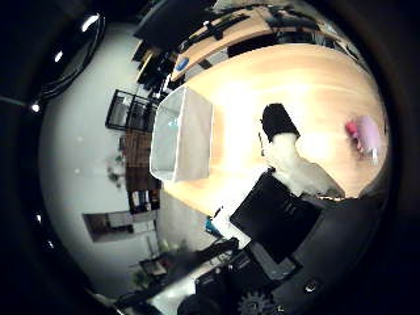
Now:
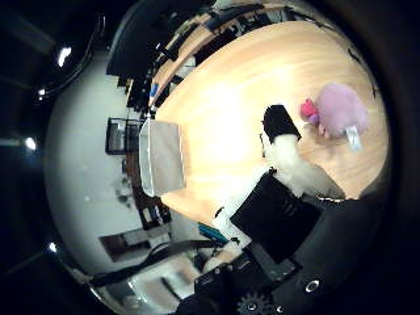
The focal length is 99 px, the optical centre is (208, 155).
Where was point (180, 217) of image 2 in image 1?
[170, 206]
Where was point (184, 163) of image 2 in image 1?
[212, 150]
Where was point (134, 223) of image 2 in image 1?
[121, 205]
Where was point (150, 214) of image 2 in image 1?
[139, 198]
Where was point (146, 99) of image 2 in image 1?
[159, 78]
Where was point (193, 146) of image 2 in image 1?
[232, 132]
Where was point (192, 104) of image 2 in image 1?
[236, 87]
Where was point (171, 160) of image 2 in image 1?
[200, 143]
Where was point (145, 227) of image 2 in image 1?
[131, 211]
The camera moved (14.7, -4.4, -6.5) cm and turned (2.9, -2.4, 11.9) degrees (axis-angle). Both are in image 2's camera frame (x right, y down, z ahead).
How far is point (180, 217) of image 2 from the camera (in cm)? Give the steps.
Match in image 1: (170, 206)
Lens distortion: too large to triangulate
Depth ≈ 201.8 cm
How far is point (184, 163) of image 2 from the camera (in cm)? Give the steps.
Match in image 1: (212, 150)
Lens distortion: small
Corrected for the turn = (212, 150) rotated by (-2.9, 2.4, -11.9) degrees = (216, 154)
Shift in x = 216 - 184 = 32 px
Pixels from centre = 216 - 208 = 8 px
Depth = (focal length × move right - pixels from centre × move ahead) / shift = (99 × 14.7 - 8 × (-6.5)) / 32 = (1455.3 - (-52)) / 32 = 1507.3 / 32 = 47.1 cm
